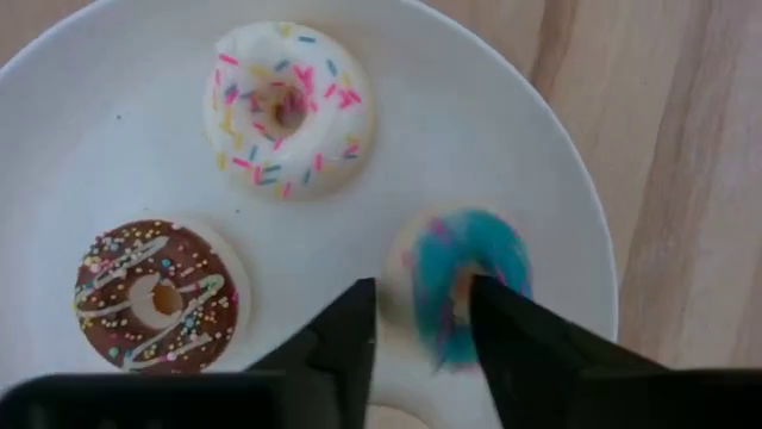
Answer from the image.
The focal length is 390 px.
To bring the small brown donut located at (155, 297) to the white sprinkled donut located at (286, 107), is the motion to the right or to the left in the image?
a. right b. left
a. right
Down or up — which way should the gripper shift in the frame to retreat from the white sprinkled donut located at (286, 107)?
a. up b. down
b. down
For reaching the white sprinkled donut located at (286, 107), does the small brown donut located at (155, 297) go up or down in the picture?
a. down b. up
b. up
